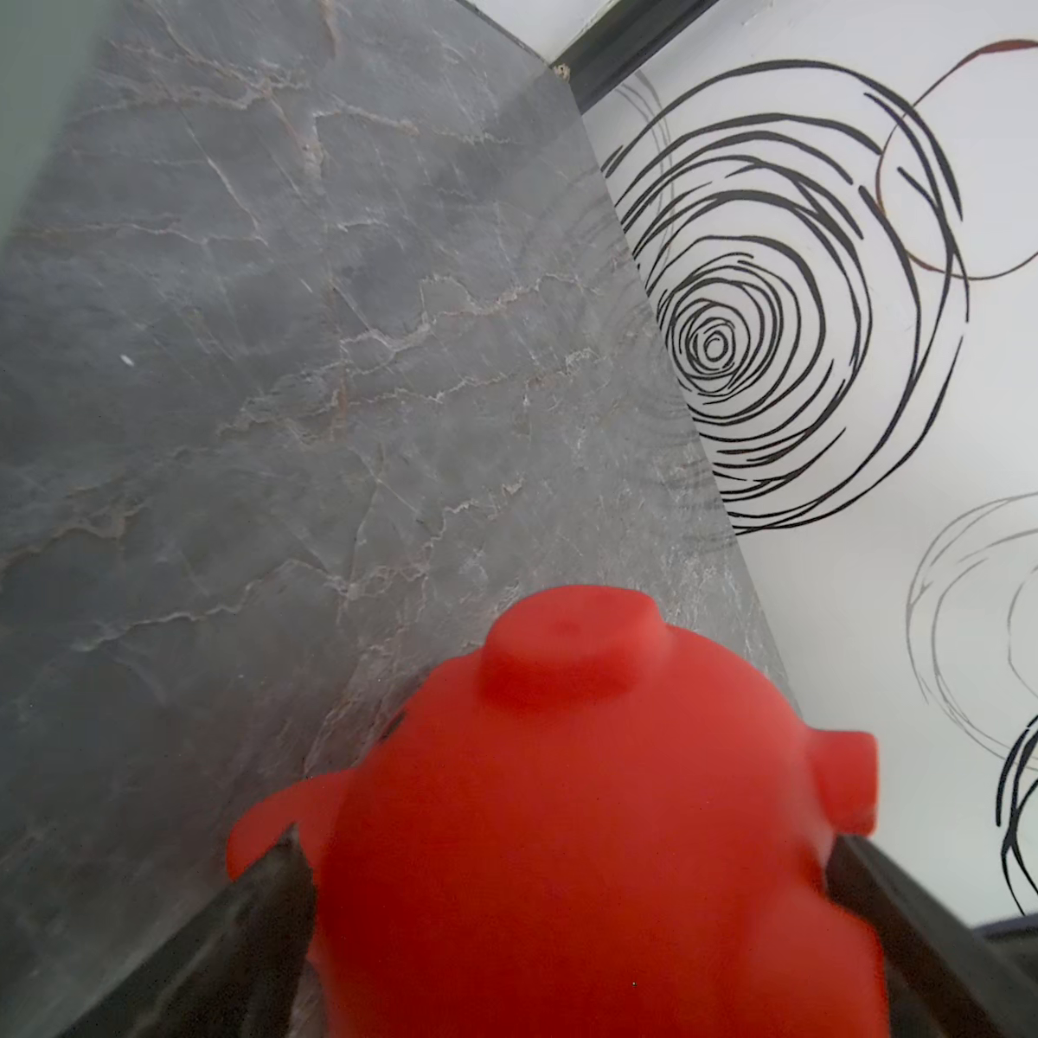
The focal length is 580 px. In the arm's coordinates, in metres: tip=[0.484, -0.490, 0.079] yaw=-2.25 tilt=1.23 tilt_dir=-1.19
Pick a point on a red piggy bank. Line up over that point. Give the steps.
Red piggy bank: at (566, 848)
Spot straight below the gripper: (564, 853)
Error right in the image ≈ -0.018 m
Error up in the image ≈ 0.000 m
Image right, in the arm's axes = (cos(yaw), sin(yaw)) = (cos(-2.25), sin(-2.25)) = (-0.628, -0.778)
Image up, in the arm's axes = (-sin(yaw), cos(yaw)) = (0.778, -0.628)
Move = error right × image right + error up × image up = -0.018 × (-0.628, -0.778) + 0.000 × (0.778, -0.628) = (0.011, 0.014) m
Target = tip + move = (0.484, -0.490) + (0.011, 0.014) = (0.495, -0.476) m
Length of the move = √(0.011² + 0.014²) = 0.018 m
Already lined up (within 0.02 m)? 0.018 < 0.02, so yes
